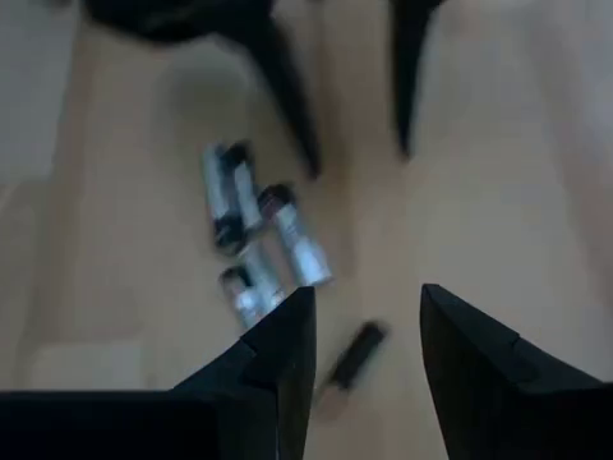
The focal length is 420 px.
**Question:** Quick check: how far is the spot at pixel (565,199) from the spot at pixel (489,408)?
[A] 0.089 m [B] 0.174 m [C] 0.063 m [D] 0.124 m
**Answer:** [B] 0.174 m

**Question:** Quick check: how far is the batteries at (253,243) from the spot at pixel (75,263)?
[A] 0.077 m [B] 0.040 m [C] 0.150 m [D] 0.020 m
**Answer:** [A] 0.077 m

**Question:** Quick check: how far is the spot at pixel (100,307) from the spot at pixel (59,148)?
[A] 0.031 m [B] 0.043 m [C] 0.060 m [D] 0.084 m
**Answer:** [D] 0.084 m

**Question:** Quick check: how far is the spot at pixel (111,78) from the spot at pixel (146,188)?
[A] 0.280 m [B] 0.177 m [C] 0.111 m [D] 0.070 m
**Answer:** [D] 0.070 m

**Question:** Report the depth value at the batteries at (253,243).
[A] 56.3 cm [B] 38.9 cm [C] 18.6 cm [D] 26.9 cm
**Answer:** [C] 18.6 cm

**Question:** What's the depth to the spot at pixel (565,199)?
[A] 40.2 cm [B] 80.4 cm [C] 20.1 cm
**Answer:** [C] 20.1 cm

